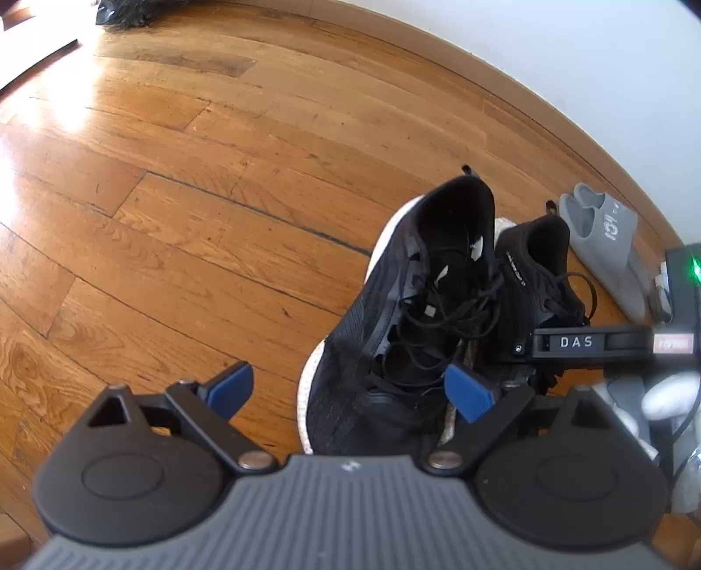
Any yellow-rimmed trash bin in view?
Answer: No
What's the distance from my viewpoint to the wooden floor at (184, 183)? A rough figure will do.
Answer: Approx. 27 cm
